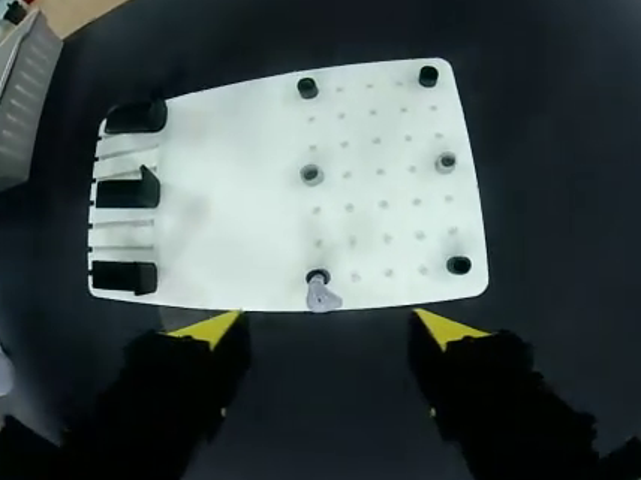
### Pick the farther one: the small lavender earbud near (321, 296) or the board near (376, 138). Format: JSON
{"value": "board"}

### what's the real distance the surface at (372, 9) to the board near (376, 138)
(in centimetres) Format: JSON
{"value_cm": 11.6}

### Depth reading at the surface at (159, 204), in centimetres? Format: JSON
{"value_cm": 20.7}

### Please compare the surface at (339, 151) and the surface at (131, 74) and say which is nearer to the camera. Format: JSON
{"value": "surface at (339, 151)"}

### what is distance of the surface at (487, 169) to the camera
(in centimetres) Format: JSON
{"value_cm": 17.5}

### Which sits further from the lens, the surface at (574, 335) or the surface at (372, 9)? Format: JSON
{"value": "surface at (372, 9)"}

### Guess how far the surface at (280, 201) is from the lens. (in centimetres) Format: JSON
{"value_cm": 19.2}

